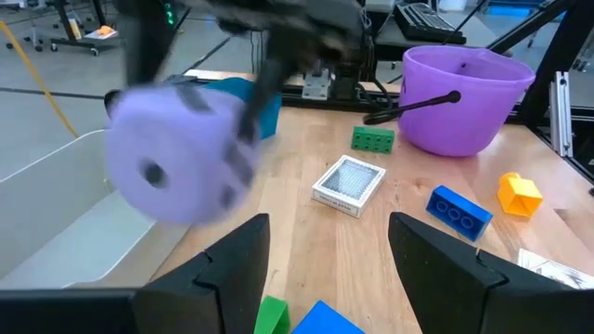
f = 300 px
Q1. If this photo were placed immediately to the right of another photo, would the blue block at x=457, y=211 be closer to the join than to this photo's outer edge?
A1. no

Q2. Suppose the orange block at x=518, y=194 gets packed so it sits right over the green block at x=372, y=139. In the photo, does the orange block at x=518, y=194 move left or right?
A2. left

Q3. Which side of the orange block at x=518, y=194 needs a block so the green block at x=372, y=139 can't slide sideways into it, left or right, from the camera's view?
A3. left

